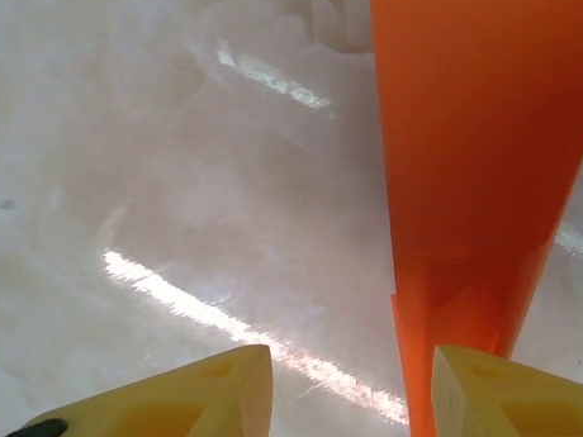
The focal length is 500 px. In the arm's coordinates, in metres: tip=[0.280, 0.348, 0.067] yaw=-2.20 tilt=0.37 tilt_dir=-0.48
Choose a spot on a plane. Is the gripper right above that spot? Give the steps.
Plane: pixel (502, 99)
Going straight down, the gripper lands at: (362, 280)
Error right in the image: about 0.041 m
Error up in the image: about 0.054 m
Image right, in the arm's axes = (cos(yaw), sin(yaw)) = (cos(-2.20), sin(-2.20)) = (-0.589, -0.808)
Image up, in the arm's axes = (-sin(yaw), cos(yaw)) = (0.808, -0.589)
Move = error right * image right + error up * image up = 0.041 * (-0.589, -0.808) + 0.054 * (0.808, -0.589) = (0.019, -0.065) m
Goal = tip + move = (0.280, 0.348) + (0.019, -0.065) = (0.299, 0.283) m
Length of the move = sqrt(0.019^2 + (-0.065)^2) = 0.068 m
Lined up (within 0.02 m)? 0.068 >= 0.02, so no
